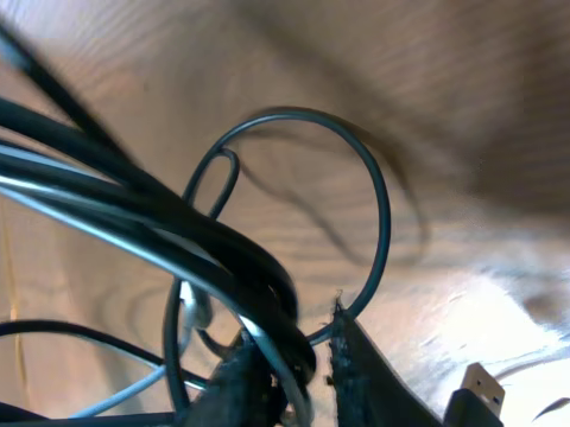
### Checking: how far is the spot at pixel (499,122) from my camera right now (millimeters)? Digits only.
131

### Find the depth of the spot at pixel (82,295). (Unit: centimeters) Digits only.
46.9

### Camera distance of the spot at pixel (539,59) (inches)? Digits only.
4.8

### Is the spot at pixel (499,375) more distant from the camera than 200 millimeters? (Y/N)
N.

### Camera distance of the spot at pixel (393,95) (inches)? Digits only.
6.2

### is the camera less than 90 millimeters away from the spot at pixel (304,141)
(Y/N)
N.

